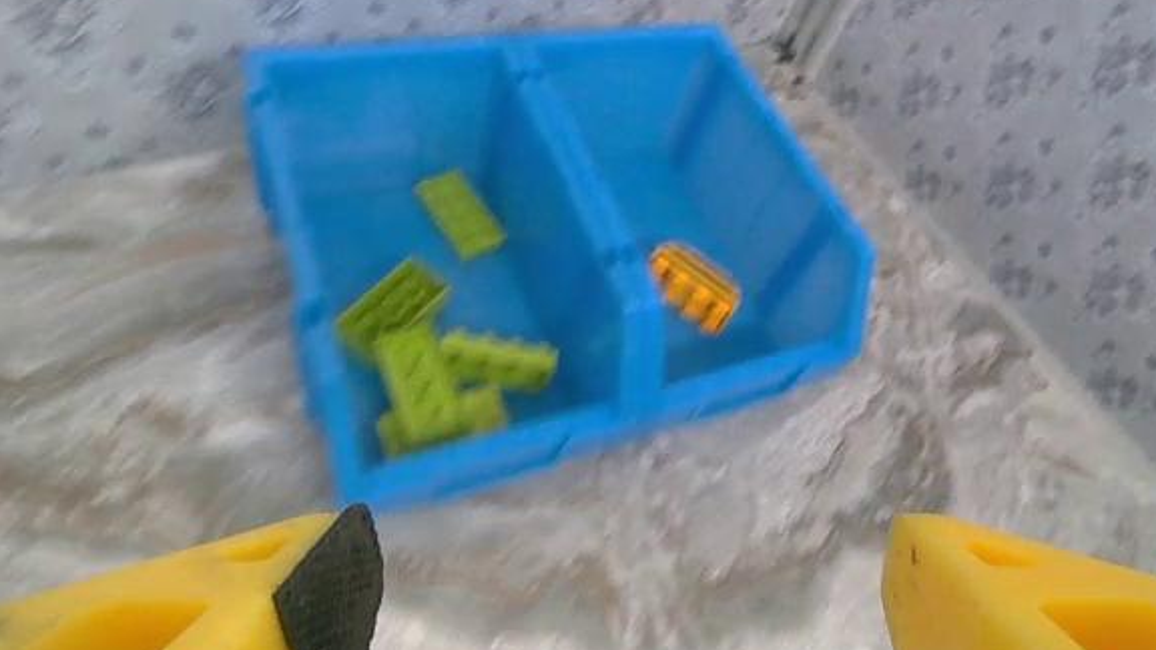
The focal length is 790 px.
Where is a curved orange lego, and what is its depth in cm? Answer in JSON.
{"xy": [695, 285], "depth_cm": 50.4}
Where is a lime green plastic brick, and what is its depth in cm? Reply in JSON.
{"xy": [450, 199], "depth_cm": 51.8}
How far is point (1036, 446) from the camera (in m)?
0.540
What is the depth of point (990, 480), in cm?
51.2
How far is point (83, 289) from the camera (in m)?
0.431
